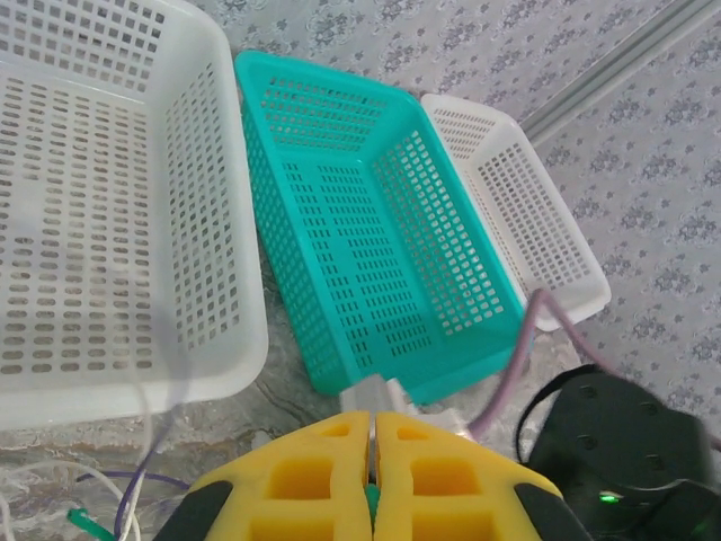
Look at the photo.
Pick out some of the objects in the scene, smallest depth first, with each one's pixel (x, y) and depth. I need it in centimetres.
1. black electronic device: [630, 466]; 18.2 cm
2. white plastic basket: [127, 231]; 36.8 cm
3. teal plastic basket: [382, 260]; 54.3 cm
4. white plastic basket: [528, 220]; 73.5 cm

